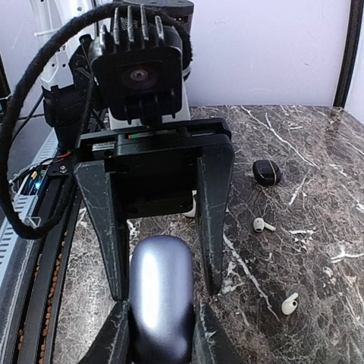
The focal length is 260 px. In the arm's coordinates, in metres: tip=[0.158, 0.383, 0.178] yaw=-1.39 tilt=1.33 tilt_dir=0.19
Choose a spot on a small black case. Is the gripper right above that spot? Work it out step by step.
Small black case: at (266, 172)
Going straight down, the gripper lands at: (161, 314)
Offset right in the image ≈ 0.162 m
Offset up in the image ≈ 0.274 m
Image right, in the arm's axes = (cos(yaw), sin(yaw)) = (cos(-1.39), sin(-1.39)) = (0.180, -0.984)
Image up, in the arm's axes = (-sin(yaw), cos(yaw)) = (0.984, 0.180)
Move = offset right × image right + offset up × image up = 0.162 × (0.180, -0.984) + 0.274 × (0.984, 0.180) = (0.299, -0.110) m
Target = tip + move = (0.158, 0.383) + (0.299, -0.110) = (0.457, 0.273) m
Length of the move = √(0.299² + (-0.110)²) = 0.319 m
Lined up (within 0.02 m)? 0.319 ≥ 0.02, so no
